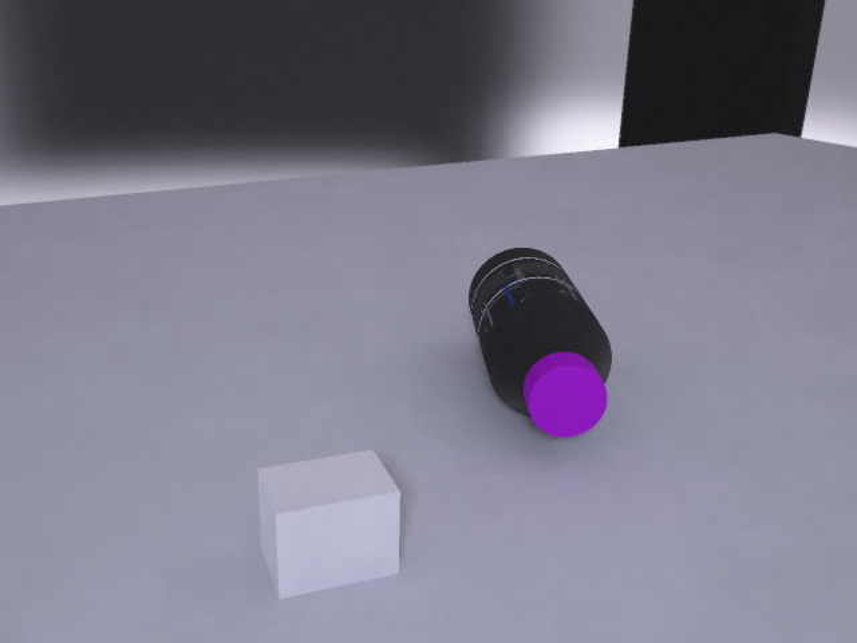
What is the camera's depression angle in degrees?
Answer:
~21°
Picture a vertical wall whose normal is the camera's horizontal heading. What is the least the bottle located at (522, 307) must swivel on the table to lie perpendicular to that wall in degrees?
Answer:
~4°
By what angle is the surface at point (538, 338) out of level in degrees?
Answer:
~38°
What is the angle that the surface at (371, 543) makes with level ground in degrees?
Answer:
~90°
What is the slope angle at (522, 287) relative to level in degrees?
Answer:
~20°
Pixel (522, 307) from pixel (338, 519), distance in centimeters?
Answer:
~13.7 centimetres
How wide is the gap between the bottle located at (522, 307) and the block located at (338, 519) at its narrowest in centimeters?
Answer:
~7.2 centimetres
